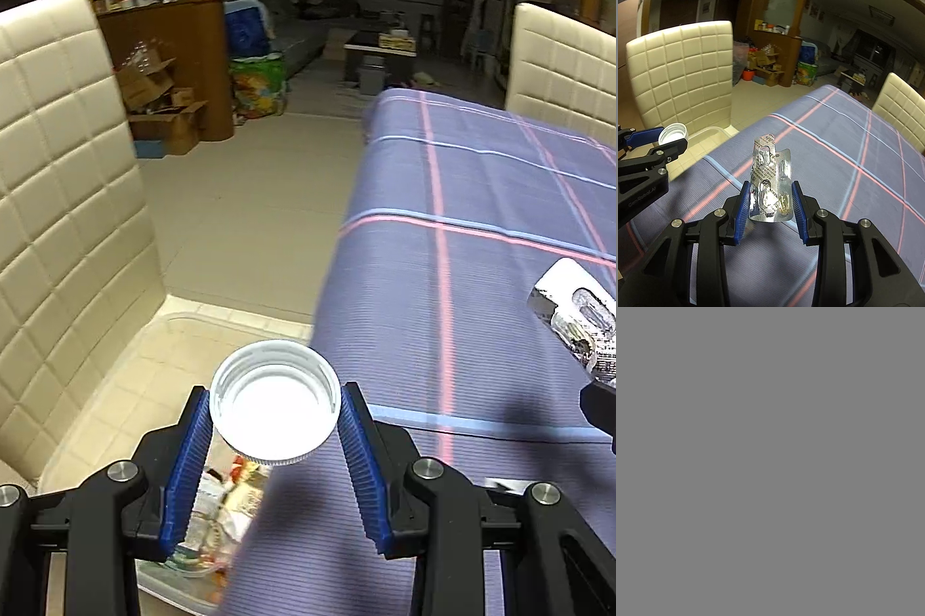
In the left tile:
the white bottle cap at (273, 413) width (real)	4.1 centimetres
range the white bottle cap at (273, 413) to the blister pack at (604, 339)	11.8 centimetres
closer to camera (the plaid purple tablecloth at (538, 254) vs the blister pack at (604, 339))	The blister pack
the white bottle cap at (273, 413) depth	12.0 centimetres
